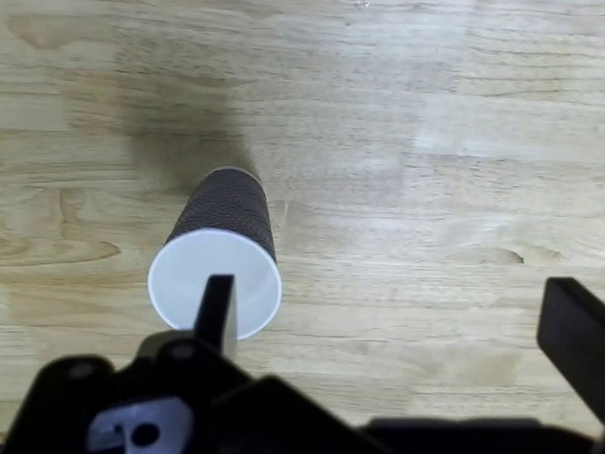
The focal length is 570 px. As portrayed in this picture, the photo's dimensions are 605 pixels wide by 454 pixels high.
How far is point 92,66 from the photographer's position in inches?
17.00

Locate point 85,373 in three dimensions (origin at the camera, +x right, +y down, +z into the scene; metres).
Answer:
(-0.040, 0.027, 0.103)

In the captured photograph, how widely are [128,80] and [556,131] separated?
1.136ft

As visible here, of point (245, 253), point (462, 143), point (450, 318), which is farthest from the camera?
point (450, 318)

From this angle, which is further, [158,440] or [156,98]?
[156,98]

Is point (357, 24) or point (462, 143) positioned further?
point (462, 143)

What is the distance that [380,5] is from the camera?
0.42 meters

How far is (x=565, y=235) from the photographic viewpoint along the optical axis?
1.716ft

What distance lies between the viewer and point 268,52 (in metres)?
0.43

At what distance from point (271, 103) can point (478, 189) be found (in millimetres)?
194

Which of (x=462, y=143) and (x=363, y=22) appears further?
(x=462, y=143)

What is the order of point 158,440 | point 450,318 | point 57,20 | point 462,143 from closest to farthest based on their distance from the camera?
point 158,440
point 57,20
point 462,143
point 450,318

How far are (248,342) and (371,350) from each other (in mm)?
125

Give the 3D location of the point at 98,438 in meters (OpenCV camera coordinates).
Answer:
(-0.035, 0.037, 0.098)

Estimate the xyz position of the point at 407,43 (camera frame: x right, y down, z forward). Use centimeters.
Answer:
(7.9, -13.9, 43.4)

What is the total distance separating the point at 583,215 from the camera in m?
0.51

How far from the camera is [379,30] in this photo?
42.9cm

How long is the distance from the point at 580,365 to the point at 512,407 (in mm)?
543

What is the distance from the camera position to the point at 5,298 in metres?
0.53

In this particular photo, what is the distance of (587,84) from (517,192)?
0.330ft

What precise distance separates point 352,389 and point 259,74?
1.146 ft

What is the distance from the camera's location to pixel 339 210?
0.50m

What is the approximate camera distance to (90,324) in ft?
1.81
